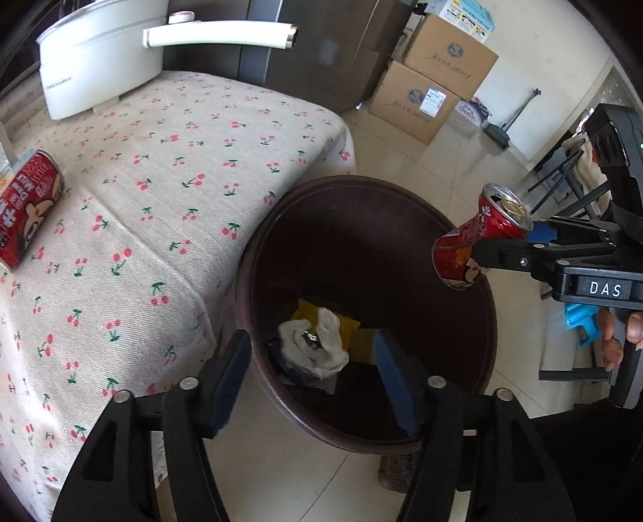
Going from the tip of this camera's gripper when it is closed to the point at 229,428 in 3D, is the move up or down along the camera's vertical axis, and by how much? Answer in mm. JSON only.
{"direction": "down", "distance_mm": 226}

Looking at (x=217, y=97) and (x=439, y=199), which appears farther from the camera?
(x=439, y=199)

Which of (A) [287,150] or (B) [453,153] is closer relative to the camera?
(A) [287,150]

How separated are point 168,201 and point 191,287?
0.217 feet

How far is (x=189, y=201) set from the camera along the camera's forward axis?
0.142m

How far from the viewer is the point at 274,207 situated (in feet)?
0.614

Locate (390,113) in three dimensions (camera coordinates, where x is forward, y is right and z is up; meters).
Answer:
(0.931, 0.352, 0.728)

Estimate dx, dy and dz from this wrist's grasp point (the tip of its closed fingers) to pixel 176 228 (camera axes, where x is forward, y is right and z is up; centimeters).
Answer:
(0.0, -8.3, 6.0)

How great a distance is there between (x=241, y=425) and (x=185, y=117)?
441mm

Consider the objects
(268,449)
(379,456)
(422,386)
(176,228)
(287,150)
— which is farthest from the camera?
(379,456)

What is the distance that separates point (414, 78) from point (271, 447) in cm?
127.1

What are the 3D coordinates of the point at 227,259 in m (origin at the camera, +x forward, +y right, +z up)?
(0.140, -0.052, 0.007)

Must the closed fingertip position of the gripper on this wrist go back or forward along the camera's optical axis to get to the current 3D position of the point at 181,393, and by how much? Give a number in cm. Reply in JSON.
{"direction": "back", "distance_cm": 6.7}

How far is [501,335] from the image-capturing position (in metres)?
0.600

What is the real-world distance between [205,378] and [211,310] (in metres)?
0.078

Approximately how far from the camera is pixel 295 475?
1.047ft

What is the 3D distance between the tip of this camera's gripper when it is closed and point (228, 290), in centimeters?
6.6

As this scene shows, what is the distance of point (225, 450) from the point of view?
309mm

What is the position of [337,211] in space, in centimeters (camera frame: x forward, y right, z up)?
(26.7, 2.6, 6.6)

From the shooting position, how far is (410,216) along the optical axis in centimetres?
26.8

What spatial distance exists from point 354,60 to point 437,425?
88.2 cm

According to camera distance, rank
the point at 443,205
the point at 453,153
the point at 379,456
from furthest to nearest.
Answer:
the point at 453,153 > the point at 443,205 > the point at 379,456

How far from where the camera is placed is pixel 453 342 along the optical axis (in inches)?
9.91

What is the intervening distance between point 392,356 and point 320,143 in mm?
198

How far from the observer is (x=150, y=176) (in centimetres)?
14.5

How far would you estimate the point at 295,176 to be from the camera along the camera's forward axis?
0.187m

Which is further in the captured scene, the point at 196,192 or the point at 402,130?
the point at 402,130
